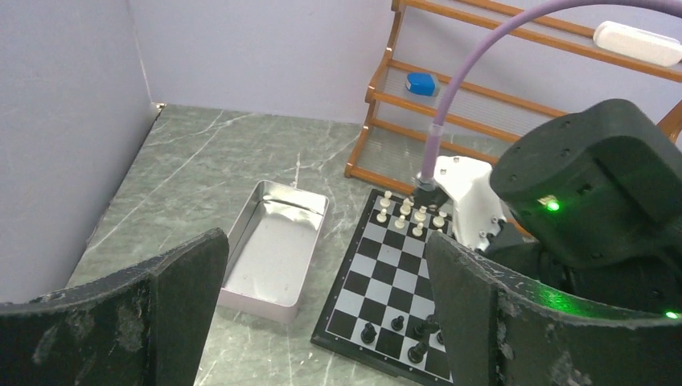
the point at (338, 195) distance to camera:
61.2 cm
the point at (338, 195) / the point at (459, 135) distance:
36.1 cm
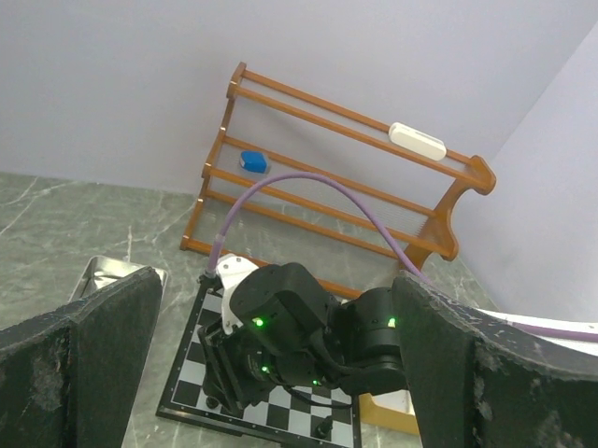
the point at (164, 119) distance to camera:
75.8 cm
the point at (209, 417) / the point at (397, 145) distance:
52.9 cm
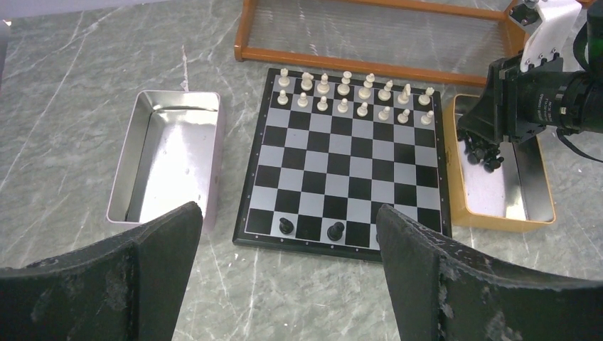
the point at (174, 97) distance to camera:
44.4 cm
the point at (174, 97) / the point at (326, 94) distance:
22.7 cm
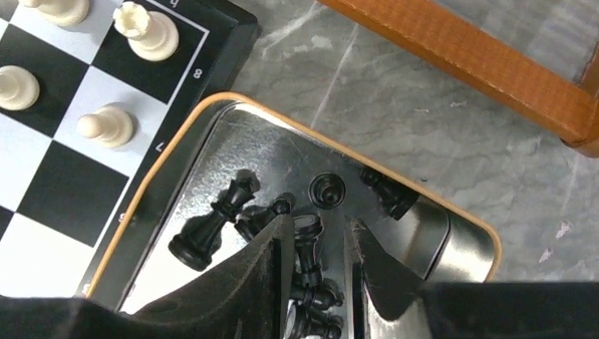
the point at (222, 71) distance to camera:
17.3 cm
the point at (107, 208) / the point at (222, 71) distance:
6.9 cm
